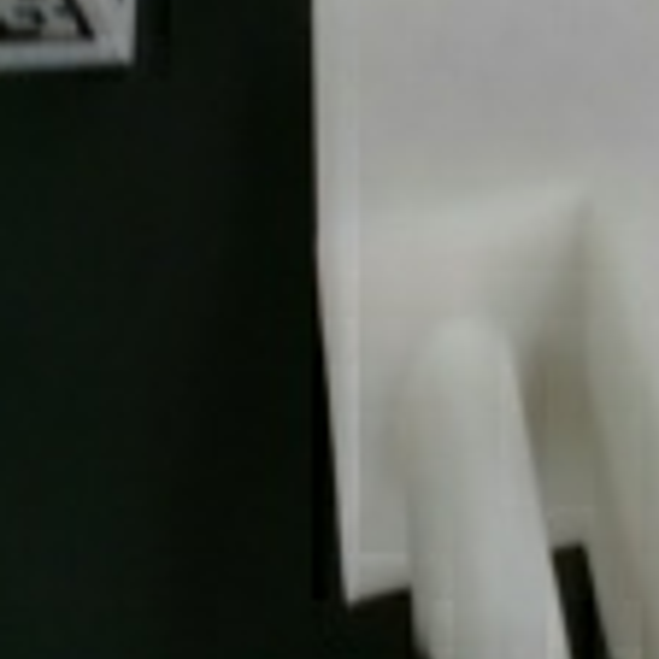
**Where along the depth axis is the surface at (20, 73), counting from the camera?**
The camera is 19.2 cm from the surface at (20, 73).

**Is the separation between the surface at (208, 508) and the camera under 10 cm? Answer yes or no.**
no

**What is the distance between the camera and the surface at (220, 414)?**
Around 17.7 cm.

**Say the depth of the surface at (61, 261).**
About 18.5 cm.

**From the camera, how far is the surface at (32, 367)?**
Somewhere near 18.3 cm.

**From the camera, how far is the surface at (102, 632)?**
The depth is 17.5 cm.

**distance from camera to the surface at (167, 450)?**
Roughly 17.8 cm from the viewpoint.

